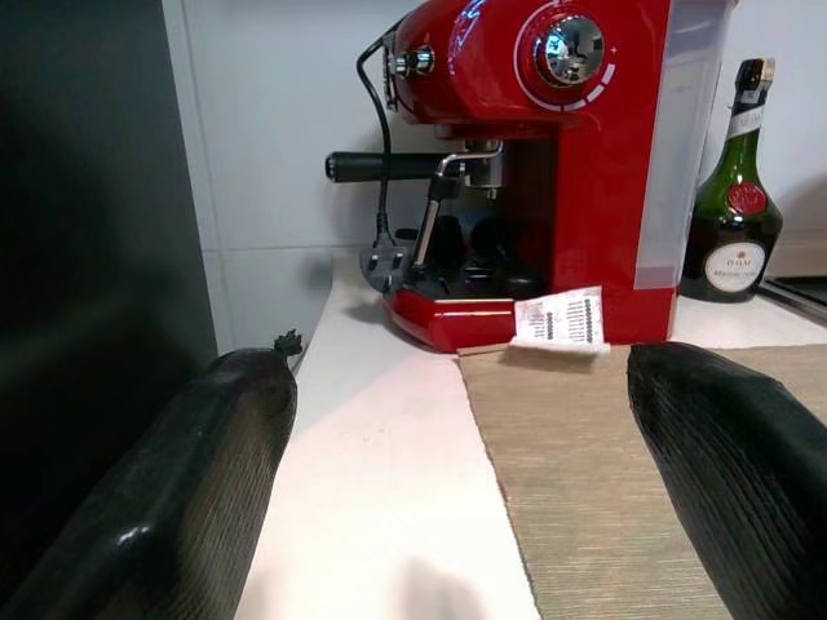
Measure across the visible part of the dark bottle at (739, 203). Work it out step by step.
Real size ≈ 23.9 cm
Endpoints: (723, 302), (764, 58)
Apparent size = √((764 - 723)² + (302 - 58)²) = 247 px
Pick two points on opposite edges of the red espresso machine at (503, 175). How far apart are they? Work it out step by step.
Real size ≈ 31.1 cm
Endpoints: (328, 175), (695, 175)
Apparent size = 695 - 328 = 367 px
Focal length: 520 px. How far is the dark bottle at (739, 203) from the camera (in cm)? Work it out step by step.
Distance from the camera = focal length · real size / apparent size = 520 · 23.9 / 247 = 50.3 cm
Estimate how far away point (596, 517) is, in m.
0.25
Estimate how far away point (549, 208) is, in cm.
42.4
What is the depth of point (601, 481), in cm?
27.3
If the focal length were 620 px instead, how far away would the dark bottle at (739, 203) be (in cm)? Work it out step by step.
Distance from the camera = focal length · real size / apparent size = 620 · 23.9 / 247 = 60.0 cm
